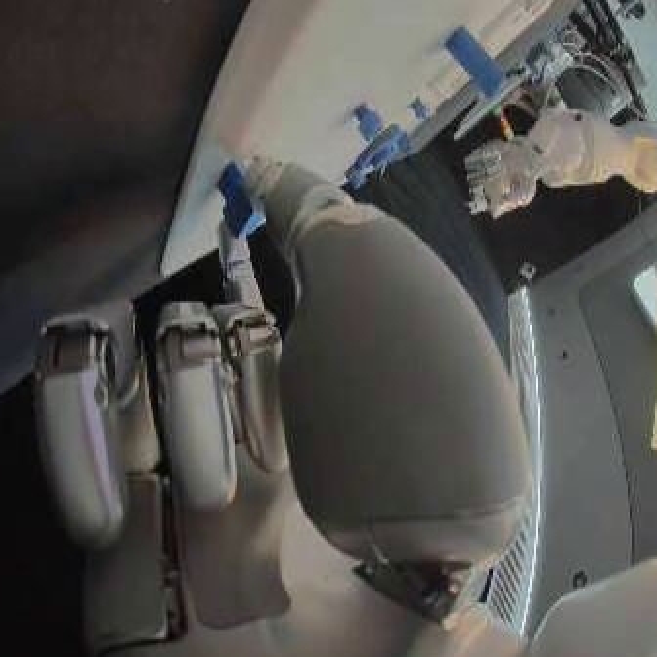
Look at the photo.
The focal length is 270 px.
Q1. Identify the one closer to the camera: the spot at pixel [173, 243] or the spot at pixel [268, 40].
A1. The spot at pixel [268, 40].

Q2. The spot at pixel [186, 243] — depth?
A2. 15.1 cm.

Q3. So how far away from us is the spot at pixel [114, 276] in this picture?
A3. 12.3 cm.

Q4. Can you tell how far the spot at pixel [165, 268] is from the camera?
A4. 15.8 cm.

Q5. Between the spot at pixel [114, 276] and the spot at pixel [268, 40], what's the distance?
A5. 13.7 cm.

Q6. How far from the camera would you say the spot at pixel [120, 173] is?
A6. 7.2 cm.

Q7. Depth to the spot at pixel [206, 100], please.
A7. 7.5 cm.

